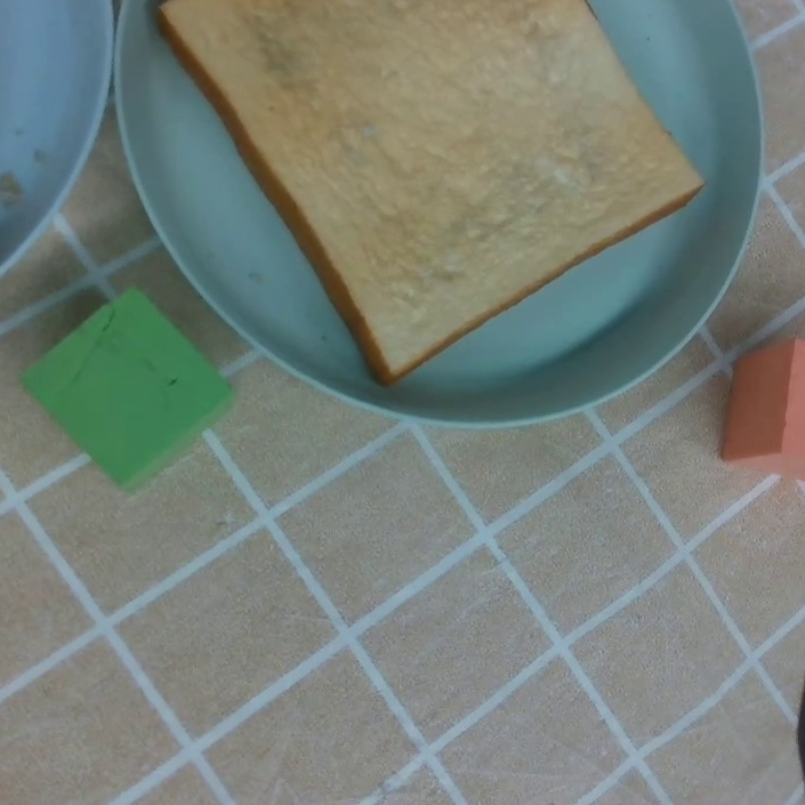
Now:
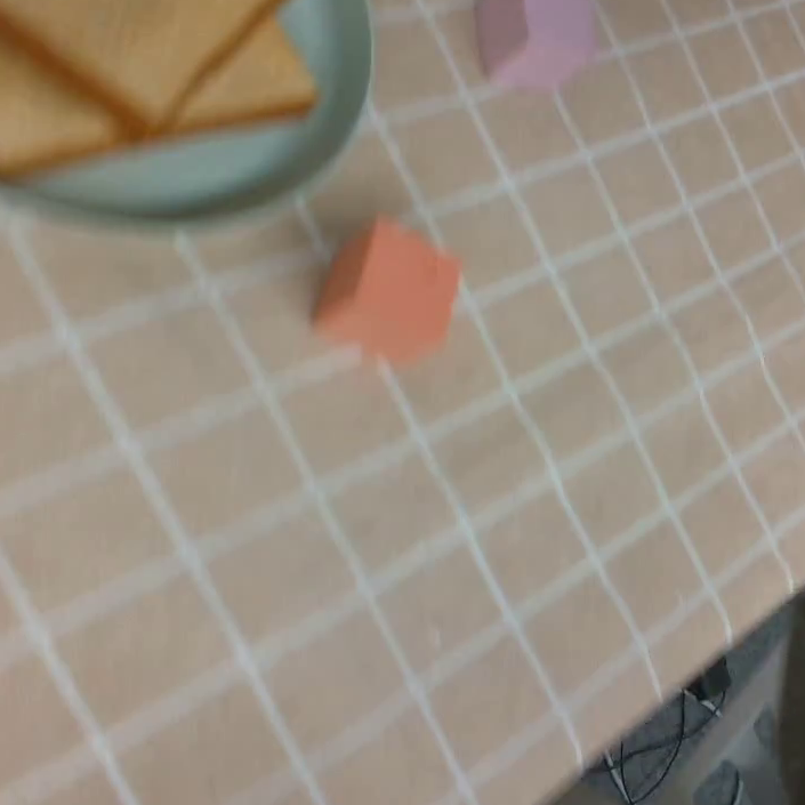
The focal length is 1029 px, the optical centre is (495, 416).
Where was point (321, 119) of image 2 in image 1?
[706, 202]
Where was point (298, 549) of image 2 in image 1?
[742, 718]
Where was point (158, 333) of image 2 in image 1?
[568, 508]
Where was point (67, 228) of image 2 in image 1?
[464, 413]
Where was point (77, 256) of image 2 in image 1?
[478, 442]
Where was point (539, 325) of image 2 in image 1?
out of view
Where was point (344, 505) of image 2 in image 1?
[783, 657]
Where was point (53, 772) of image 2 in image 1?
out of view
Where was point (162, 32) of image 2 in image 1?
[534, 172]
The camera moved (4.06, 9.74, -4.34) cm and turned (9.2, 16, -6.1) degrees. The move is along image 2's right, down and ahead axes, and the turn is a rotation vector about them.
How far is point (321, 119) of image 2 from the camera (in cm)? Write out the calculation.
Match in image 1: (706, 202)
Lens distortion: small
With the camera's turn undone = (706, 202) rotated by (-9.2, -16, 6.1) degrees = (426, 381)
Disparity in y = 381 - 119 = 262 px
Pixels from centre = 381 - 416 = -35 px
Depth = (focal length * move down - pixels from centre * move ahead) / disparity = (1029 * 9.74 - (-35) * (-4.34)) / 262 = (10022.46 - 151.9) / 262 = 9870.56 / 262 = 37.7 cm
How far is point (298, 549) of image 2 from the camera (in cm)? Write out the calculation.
Match in image 1: (742, 718)
Lens distortion: small
With the camera's turn undone = (742, 718) rotated by (-9.2, -16, 6.1) degrees = (413, 910)
Disparity in y = 910 - 549 = 361 px
Pixels from centre = 910 - 416 = 494 px
Depth = (focal length * move down - pixels from centre * move ahead) / disparity = (1029 * 9.74 - 494 * (-4.34)) / 361 = (10022.46 - (-2143.96)) / 361 = 12166.42 / 361 = 33.7 cm
